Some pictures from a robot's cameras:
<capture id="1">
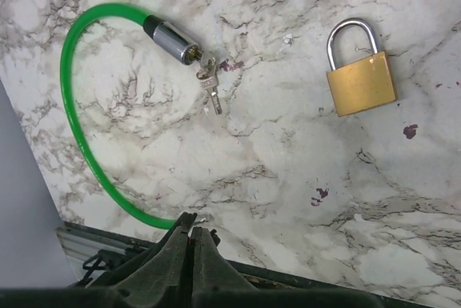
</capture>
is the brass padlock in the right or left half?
right
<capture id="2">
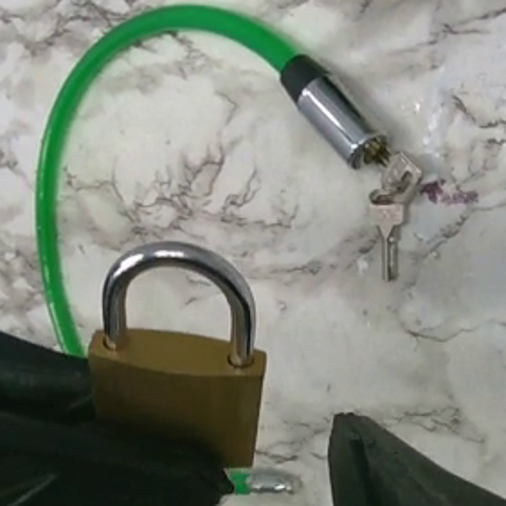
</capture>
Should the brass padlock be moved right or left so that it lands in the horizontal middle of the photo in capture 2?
right
